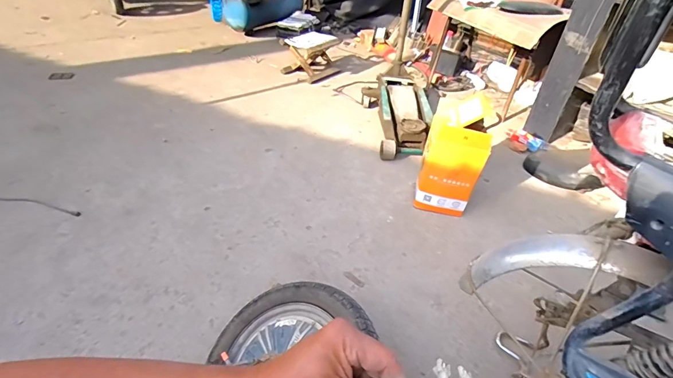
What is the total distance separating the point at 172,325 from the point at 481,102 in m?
1.013

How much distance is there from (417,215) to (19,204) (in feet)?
4.421

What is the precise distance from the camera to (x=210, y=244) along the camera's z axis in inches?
41.08

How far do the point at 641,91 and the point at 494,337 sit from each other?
989 mm

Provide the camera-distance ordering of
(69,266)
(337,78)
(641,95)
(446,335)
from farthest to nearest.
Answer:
(337,78), (641,95), (69,266), (446,335)

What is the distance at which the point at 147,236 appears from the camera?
107.6cm

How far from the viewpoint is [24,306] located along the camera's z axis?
893 millimetres

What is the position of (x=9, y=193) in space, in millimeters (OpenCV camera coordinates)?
(-1225, 16, 1359)

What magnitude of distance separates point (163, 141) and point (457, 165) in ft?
4.109

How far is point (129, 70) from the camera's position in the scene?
2.373 metres

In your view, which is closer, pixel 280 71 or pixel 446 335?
pixel 446 335

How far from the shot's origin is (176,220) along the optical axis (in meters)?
1.129

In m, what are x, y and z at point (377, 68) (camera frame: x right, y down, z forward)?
(0.245, -0.721, 2.168)

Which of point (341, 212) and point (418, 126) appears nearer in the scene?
point (341, 212)

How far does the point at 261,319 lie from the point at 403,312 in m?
0.360

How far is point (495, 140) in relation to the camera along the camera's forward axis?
1674 millimetres

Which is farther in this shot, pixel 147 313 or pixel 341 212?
pixel 341 212

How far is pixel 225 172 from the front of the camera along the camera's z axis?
133.8cm

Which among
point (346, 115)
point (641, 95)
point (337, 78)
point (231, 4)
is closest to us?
point (641, 95)

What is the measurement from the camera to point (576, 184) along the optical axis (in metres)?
1.244

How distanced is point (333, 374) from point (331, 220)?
0.871 meters

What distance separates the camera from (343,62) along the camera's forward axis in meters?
2.274

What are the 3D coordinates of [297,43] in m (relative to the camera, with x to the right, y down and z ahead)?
(-0.203, -0.754, 1.875)
